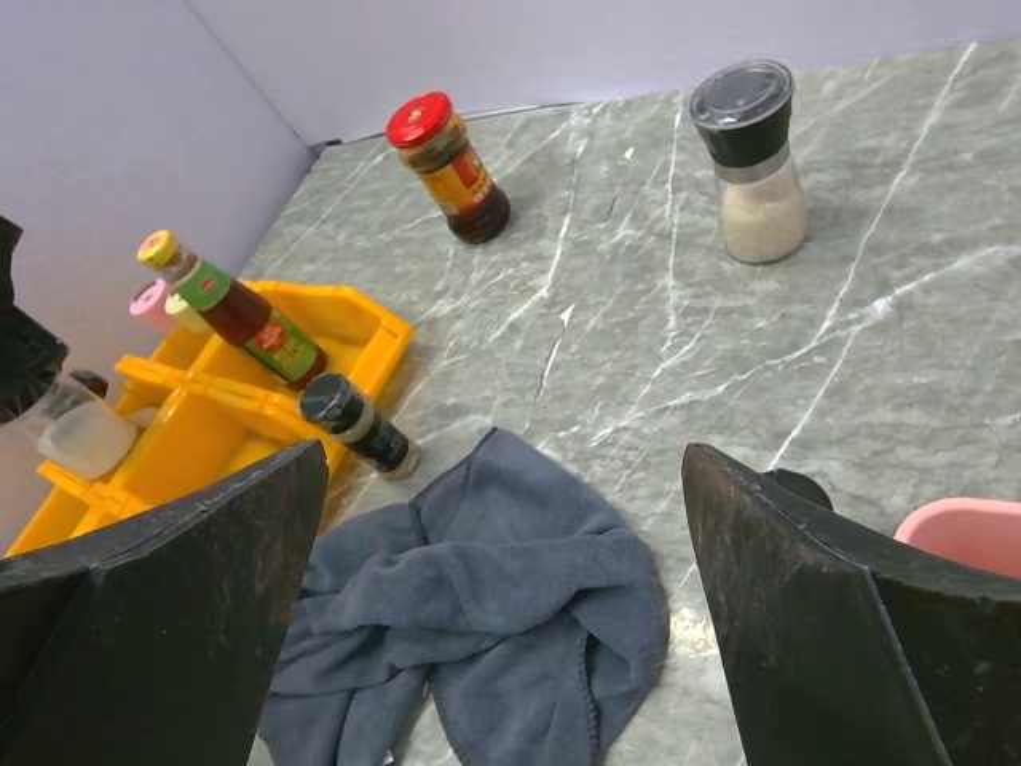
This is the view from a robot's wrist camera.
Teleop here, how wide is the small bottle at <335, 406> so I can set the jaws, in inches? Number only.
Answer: 1.3
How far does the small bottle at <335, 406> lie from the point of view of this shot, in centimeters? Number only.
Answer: 43.6
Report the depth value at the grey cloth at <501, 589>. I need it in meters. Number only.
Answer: 0.391
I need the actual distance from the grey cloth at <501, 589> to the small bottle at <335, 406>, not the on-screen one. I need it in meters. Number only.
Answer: 0.168
